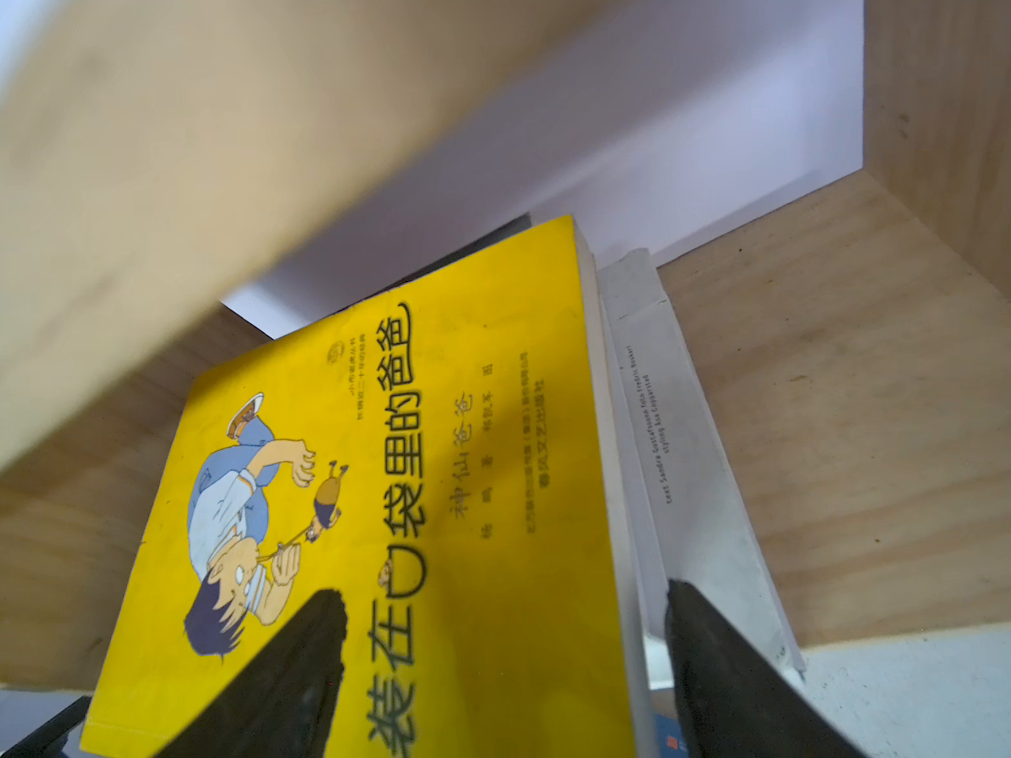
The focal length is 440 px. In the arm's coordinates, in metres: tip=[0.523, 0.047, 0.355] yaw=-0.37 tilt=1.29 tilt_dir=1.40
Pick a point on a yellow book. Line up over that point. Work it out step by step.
Yellow book: at (391, 463)
Going straight down, the gripper lands at: (521, 621)
Offset right in the picture: about -0.040 m
Offset up in the picture: about 0.047 m
Picture right, in the arm's axes = (cos(yaw), sin(yaw)) = (cos(-0.37), sin(-0.37)) = (0.932, -0.362)
Picture up, in the arm's axes = (-sin(yaw), cos(yaw)) = (0.362, 0.932)
Move = offset right * picture right + offset up * picture up = -0.040 * (0.932, -0.362) + 0.047 * (0.362, 0.932) = (-0.020, 0.058) m
Target = tip + move = (0.523, 0.047) + (-0.020, 0.058) = (0.503, 0.105) m
Distance to move = sqrt((-0.020)^2 + 0.058^2) = 0.061 m
Already lined up (within 0.02 m)? 0.061 >= 0.02, so no
